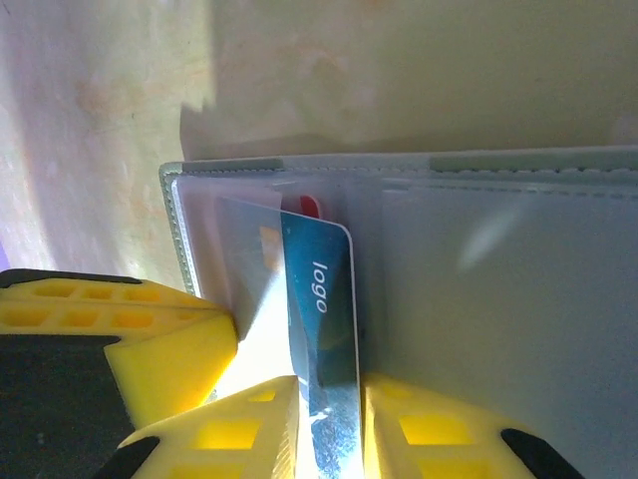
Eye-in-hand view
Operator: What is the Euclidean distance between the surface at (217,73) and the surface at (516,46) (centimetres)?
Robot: 8
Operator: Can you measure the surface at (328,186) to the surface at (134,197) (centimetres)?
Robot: 12
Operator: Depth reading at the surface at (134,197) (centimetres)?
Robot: 17
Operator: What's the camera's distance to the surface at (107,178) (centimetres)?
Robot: 19
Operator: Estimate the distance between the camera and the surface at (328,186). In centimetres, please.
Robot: 8
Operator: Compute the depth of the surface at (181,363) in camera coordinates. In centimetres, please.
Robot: 10
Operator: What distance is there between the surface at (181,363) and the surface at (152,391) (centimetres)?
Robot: 1
